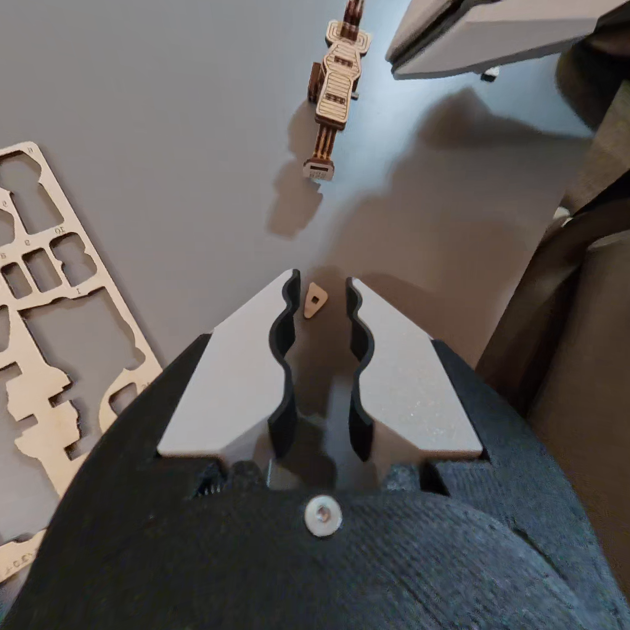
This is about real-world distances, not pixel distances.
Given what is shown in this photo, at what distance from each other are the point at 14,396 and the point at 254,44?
0.22m

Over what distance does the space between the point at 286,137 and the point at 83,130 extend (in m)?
0.10

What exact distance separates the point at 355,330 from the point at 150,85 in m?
0.17

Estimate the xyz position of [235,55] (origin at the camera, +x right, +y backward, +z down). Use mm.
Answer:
(-46, -179, -152)

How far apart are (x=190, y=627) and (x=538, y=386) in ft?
0.64

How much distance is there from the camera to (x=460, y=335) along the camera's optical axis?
173 mm

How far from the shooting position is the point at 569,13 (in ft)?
0.30

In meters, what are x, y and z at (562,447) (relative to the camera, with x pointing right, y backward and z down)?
(0.118, -0.142, 0.063)

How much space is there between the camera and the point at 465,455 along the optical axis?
63 millimetres

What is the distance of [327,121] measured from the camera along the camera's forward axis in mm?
143

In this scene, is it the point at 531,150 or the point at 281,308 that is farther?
the point at 531,150

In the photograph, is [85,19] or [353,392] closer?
[353,392]

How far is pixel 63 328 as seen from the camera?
5.54 inches

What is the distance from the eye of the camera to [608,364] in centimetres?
14.7

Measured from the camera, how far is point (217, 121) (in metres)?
0.17

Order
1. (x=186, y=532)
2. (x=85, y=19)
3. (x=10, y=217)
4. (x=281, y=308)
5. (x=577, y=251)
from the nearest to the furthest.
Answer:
(x=186, y=532) → (x=281, y=308) → (x=10, y=217) → (x=85, y=19) → (x=577, y=251)

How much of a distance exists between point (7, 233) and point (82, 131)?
0.199ft

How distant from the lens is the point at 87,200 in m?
0.15

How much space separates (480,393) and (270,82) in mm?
201

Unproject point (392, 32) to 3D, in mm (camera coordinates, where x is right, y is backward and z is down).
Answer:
(53, -202, -192)

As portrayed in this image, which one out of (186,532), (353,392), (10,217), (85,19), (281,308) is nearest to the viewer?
(186,532)

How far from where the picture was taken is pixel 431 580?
0.144 ft

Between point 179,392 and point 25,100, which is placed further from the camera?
point 25,100
